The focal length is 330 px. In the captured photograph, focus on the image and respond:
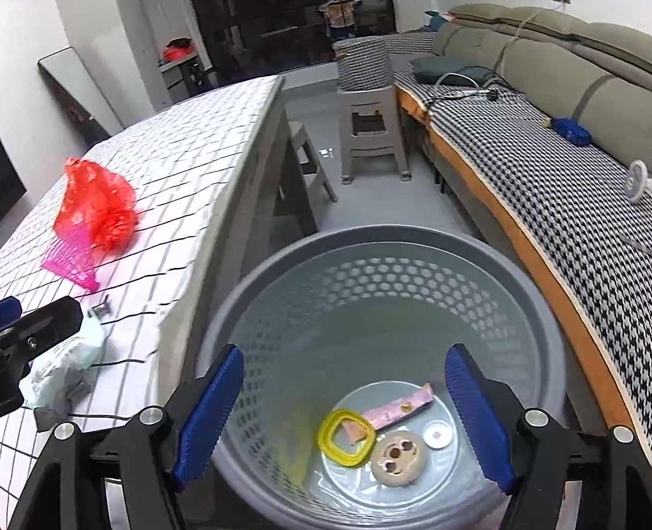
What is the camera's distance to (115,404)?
0.601ft

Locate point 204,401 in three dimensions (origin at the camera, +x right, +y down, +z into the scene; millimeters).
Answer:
(-34, 37, 81)

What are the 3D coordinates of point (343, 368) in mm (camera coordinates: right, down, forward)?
(22, 133, 409)

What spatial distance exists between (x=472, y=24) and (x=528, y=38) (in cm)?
80.3

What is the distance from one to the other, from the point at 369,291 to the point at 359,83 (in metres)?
1.369

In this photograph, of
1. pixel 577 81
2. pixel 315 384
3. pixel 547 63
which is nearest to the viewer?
pixel 315 384

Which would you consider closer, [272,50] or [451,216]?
[451,216]

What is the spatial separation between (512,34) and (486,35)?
0.247 m

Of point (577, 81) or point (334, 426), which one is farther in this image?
point (577, 81)

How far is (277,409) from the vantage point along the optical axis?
1.038 feet

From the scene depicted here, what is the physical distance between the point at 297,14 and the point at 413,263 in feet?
12.061

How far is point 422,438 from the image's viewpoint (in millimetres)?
348

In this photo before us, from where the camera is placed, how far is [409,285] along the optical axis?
1.073 ft

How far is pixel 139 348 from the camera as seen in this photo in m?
0.215

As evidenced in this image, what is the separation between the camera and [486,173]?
0.840 metres

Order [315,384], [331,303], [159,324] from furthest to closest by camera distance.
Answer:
[315,384], [331,303], [159,324]

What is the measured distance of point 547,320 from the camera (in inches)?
7.42

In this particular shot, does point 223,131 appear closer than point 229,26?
Yes

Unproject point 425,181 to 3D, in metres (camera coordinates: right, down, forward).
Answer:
(0.505, -0.429, 1.591)

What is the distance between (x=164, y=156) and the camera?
0.542 meters

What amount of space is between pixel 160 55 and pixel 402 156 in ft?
9.345

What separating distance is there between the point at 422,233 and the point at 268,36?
146.69 inches

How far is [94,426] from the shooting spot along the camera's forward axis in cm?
17.2
